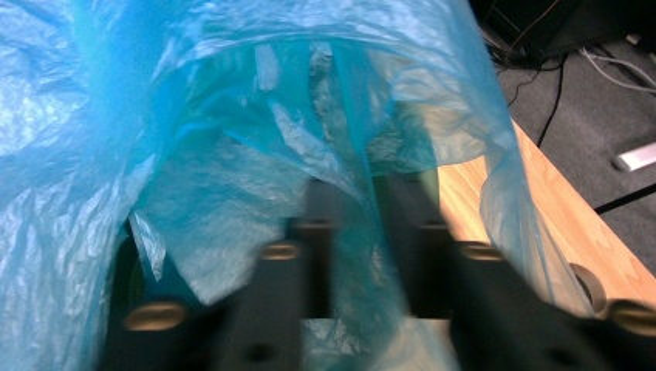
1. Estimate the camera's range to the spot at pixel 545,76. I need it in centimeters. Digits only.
146
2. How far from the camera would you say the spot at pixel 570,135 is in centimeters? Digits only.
130
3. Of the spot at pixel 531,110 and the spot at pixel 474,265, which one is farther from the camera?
spot at pixel 531,110
